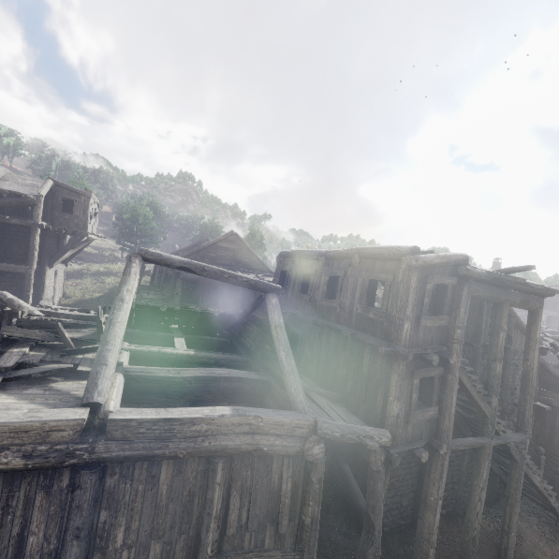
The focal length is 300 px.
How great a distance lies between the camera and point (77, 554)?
5004 millimetres

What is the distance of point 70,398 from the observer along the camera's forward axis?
5.92 meters

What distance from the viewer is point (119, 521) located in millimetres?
5368

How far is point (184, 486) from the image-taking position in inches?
231

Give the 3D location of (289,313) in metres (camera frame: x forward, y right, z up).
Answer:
(13.81, 0.46, -1.58)

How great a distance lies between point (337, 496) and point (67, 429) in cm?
1182

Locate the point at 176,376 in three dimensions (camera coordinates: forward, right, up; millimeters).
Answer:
(7844, -2736, -2592)

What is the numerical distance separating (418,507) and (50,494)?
13.1 m

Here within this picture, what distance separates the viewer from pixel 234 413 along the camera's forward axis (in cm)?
631

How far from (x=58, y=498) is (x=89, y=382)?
1908 mm

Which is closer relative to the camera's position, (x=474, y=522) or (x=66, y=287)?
(x=474, y=522)

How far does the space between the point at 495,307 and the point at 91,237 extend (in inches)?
971

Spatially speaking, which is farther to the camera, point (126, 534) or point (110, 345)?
point (110, 345)

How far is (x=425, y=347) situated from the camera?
354 inches

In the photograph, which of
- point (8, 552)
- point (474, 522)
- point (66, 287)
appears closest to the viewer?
point (8, 552)

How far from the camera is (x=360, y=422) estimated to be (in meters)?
8.49

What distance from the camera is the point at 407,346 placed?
870cm

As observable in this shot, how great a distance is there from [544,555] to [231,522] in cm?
1475

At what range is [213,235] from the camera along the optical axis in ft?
166

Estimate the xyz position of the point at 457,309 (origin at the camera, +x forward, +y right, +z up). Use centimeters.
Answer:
(950, 553, -95)

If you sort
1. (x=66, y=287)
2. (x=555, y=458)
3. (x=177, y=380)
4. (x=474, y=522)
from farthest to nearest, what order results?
(x=66, y=287), (x=555, y=458), (x=474, y=522), (x=177, y=380)

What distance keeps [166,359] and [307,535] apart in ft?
20.3
